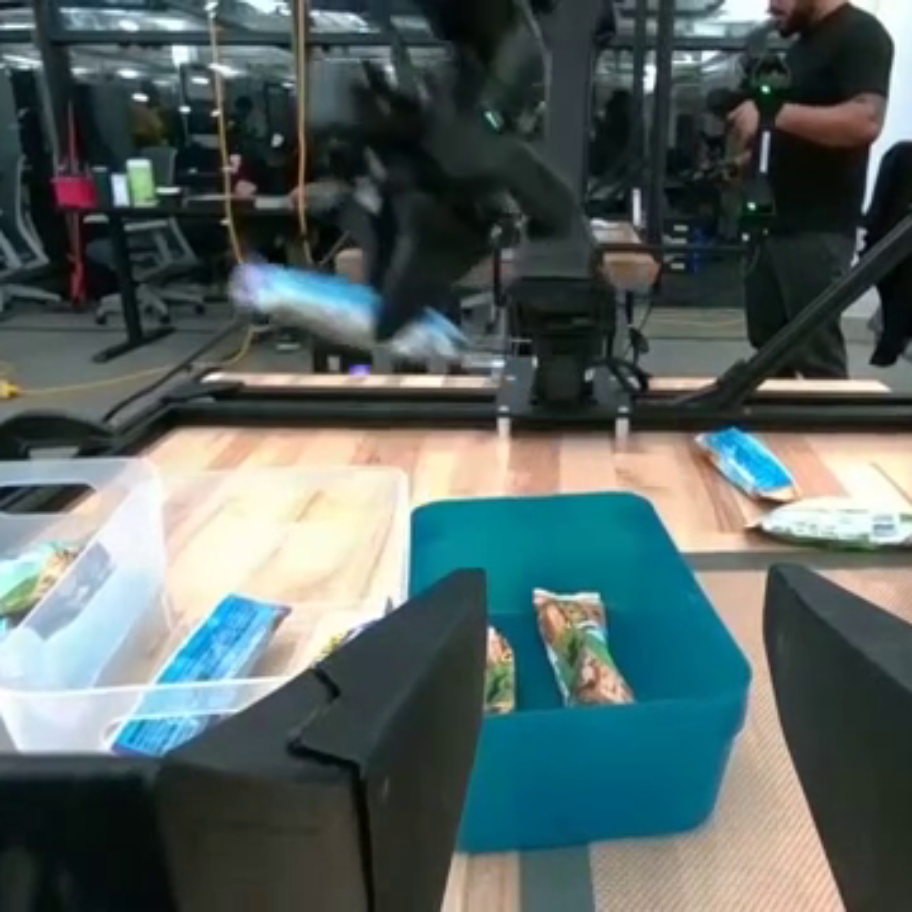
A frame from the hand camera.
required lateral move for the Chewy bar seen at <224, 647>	Left.
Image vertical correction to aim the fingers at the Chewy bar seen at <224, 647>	Down.
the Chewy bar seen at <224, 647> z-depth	37.7 cm.
